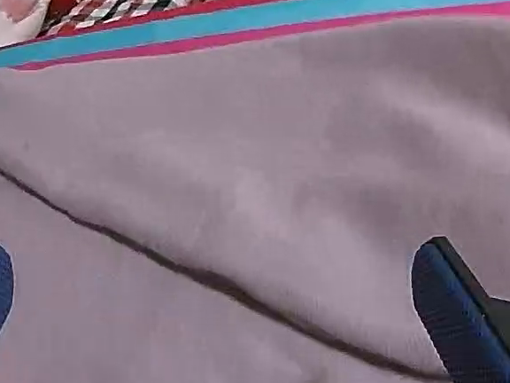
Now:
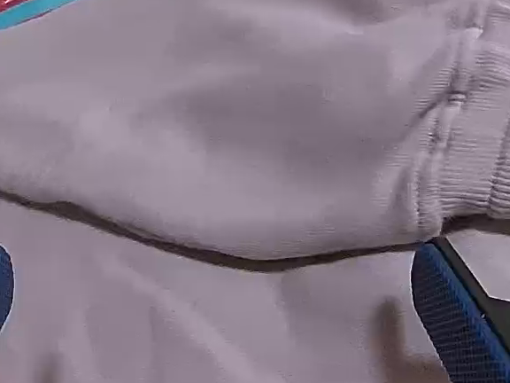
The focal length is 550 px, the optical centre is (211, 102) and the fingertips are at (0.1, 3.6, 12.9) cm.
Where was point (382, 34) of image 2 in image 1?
out of view
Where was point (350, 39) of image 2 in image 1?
out of view
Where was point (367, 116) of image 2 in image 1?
out of view
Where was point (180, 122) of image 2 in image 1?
[347, 215]
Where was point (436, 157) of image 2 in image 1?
out of view
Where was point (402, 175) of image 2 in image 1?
out of view
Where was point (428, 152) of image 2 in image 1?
out of view
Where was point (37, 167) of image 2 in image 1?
[180, 227]
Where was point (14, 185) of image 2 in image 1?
[148, 239]
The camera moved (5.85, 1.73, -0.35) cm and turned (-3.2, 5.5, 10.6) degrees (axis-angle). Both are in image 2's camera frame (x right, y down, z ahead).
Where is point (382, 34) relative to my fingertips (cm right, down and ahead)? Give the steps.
Match in image 1: out of view, so can't triangulate
Depth ≈ 19.8 cm
Right of the camera ≈ 6.4 cm
Down from the camera ≈ -2.6 cm
Offset = (right, down, depth) − fingertips = (6.4, -2.6, 19.8) − (0.1, 3.6, 12.9) = (6.3, -6.2, 6.9) cm
Between the fingers? no
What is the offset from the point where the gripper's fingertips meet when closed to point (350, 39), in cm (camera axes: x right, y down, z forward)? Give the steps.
Match in image 1: out of view, so can't triangulate
Depth ≈ 20.5 cm
Right of the camera = (x − centre x) × depth / focal length = (350 − 211) × 20.5 / 550 = 5.2 cm
Down from the camera = (y − centre y) × depth / focal length = (39 − 102) × 20.5 / 550 = -2.3 cm
Offset = (right, down, depth) − fingertips = (5.2, -2.3, 20.5) − (0.1, 3.6, 12.9) = (5.1, -5.9, 7.6) cm
Between the fingers? no
